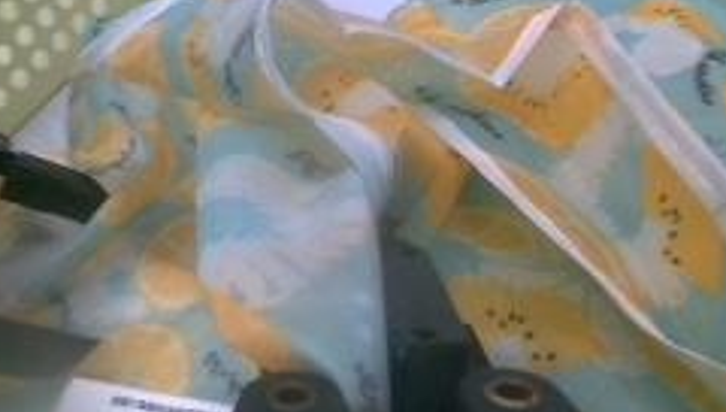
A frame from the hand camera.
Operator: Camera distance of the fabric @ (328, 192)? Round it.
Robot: 0.10 metres from the camera.
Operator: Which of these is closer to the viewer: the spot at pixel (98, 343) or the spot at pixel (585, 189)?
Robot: That would be the spot at pixel (585, 189).
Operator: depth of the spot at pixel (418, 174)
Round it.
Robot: It's 0.16 metres away.
